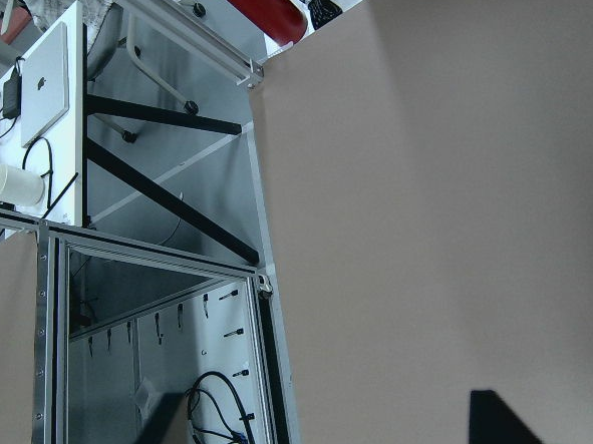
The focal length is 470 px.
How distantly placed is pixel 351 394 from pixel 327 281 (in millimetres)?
132

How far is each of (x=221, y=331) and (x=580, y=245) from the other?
1.31 meters

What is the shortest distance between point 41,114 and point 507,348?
48.94 inches

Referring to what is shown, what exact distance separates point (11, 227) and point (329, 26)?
0.78 meters

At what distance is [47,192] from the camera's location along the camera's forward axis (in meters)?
1.15

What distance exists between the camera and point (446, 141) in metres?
0.53

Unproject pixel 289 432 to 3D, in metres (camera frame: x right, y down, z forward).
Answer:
(-0.021, 0.634, 1.392)

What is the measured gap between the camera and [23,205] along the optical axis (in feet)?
3.79

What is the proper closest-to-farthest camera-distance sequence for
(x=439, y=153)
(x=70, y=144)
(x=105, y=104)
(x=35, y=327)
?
(x=439, y=153) → (x=35, y=327) → (x=70, y=144) → (x=105, y=104)

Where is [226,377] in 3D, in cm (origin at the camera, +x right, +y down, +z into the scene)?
(-23.0, 51.0, 151.8)

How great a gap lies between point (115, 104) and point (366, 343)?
111.9 centimetres

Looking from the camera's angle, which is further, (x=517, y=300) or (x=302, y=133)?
(x=302, y=133)

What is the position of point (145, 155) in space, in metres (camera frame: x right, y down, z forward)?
(-0.707, -0.311, 2.190)

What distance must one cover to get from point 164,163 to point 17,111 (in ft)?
2.59

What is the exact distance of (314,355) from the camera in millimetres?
550

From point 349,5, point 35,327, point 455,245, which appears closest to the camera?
point 455,245

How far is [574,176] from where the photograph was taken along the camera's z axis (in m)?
0.45

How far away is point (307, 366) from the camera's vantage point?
55.1 centimetres

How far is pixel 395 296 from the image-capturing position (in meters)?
0.52

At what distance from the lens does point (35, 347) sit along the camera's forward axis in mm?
906

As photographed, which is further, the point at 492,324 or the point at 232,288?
the point at 232,288

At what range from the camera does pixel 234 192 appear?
179.9cm

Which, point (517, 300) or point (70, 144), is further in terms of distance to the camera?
point (70, 144)
